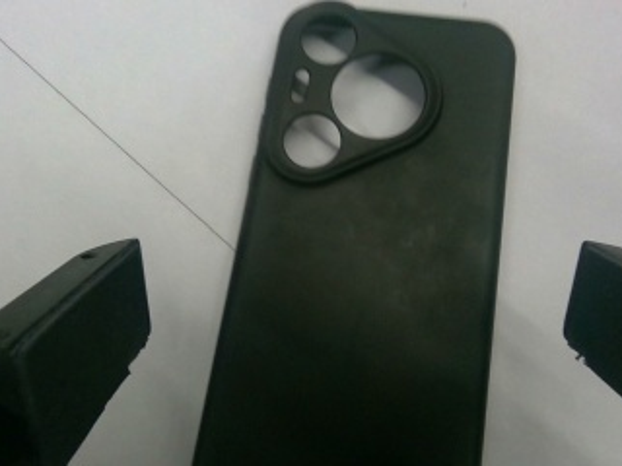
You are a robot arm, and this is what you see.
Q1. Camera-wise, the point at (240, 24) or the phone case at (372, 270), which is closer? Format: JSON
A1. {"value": "phone case at (372, 270)"}

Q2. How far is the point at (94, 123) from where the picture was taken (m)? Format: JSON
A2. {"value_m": 0.148}

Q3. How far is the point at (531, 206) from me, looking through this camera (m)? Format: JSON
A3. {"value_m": 0.129}

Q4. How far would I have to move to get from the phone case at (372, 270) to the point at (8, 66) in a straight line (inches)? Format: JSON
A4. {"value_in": 5.9}

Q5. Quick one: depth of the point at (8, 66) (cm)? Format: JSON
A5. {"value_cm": 15.5}

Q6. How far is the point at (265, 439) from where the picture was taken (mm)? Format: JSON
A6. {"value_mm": 118}

